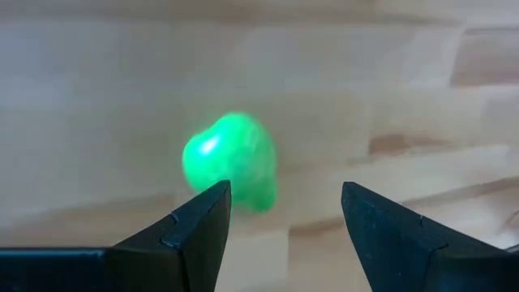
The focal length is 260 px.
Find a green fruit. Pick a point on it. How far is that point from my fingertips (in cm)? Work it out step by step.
Where the fingertips would meet: at (285, 194), depth ~ 11.0 cm
Green fruit: at (229, 152), depth ~ 12.6 cm
Ahead = object depth - fingertip depth = 12.6 - 11.0 = 1.6 cm
Right of the fingertips ~ -2.5 cm
Down from the fingertips ~ -1.7 cm
Distance = sqrt(ahead**2 + right**2 + down**2) = sqrt(1.6**2 + (-2.5)**2 + (-1.7)**2) = 3.4 cm
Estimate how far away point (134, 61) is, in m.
0.115
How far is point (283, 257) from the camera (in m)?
0.185
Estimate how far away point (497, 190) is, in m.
0.254
